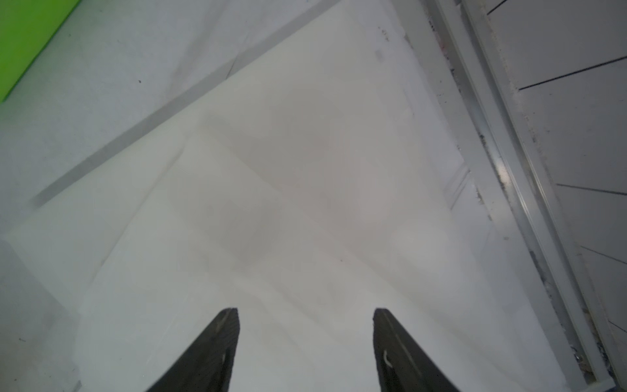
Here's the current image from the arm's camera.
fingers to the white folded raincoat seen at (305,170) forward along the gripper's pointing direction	69 mm.
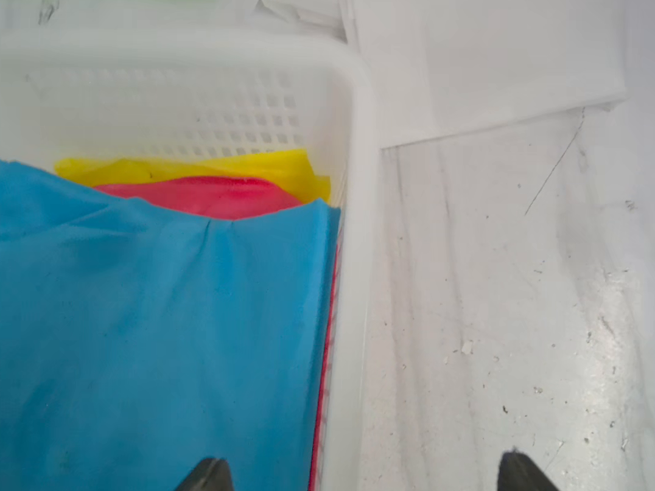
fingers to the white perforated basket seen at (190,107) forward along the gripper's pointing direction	192 mm.
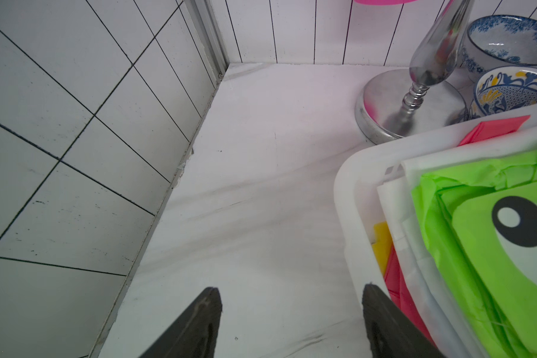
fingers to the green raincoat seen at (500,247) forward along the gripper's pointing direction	12 mm.
